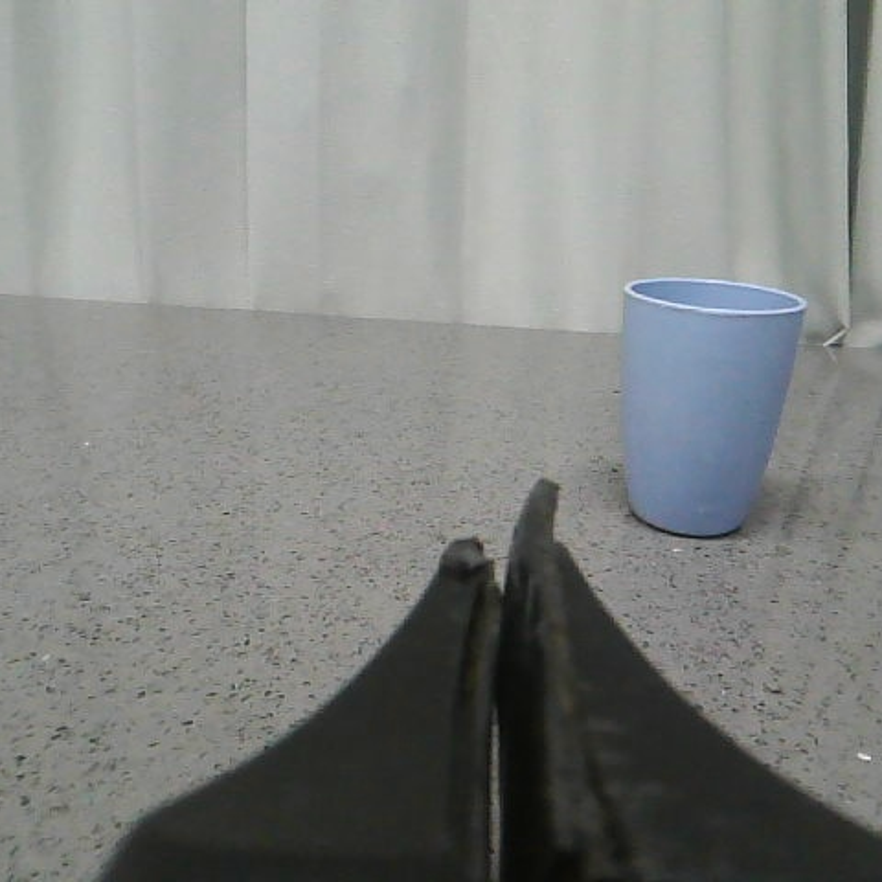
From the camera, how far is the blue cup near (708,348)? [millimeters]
367mm.
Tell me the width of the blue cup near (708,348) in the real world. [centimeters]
6.7cm.
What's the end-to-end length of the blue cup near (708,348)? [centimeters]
12.2cm.
